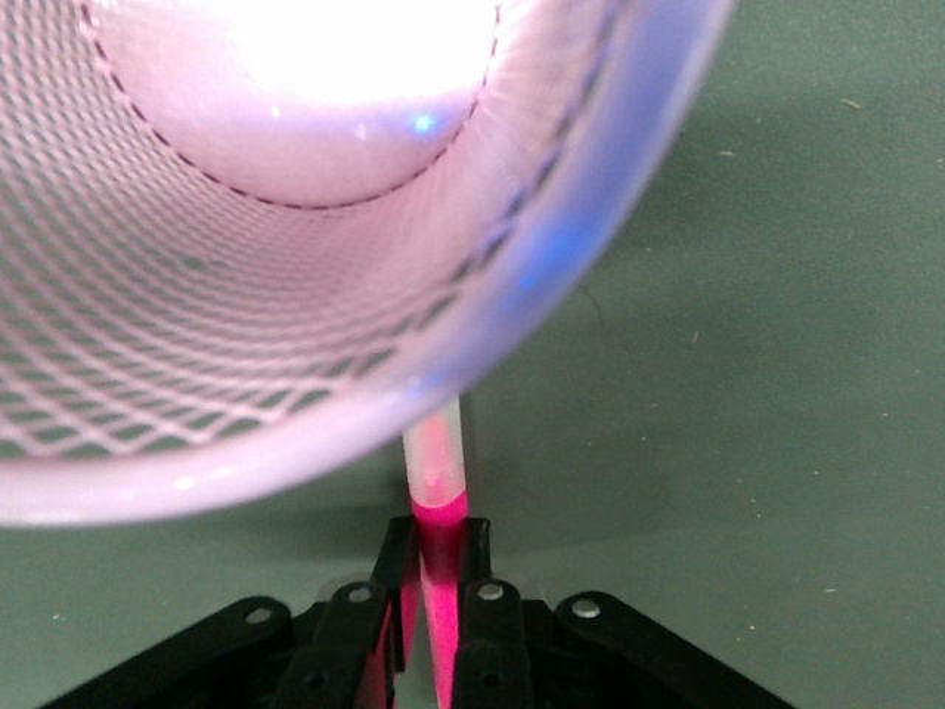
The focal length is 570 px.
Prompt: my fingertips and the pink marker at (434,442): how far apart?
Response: 4.5 centimeters

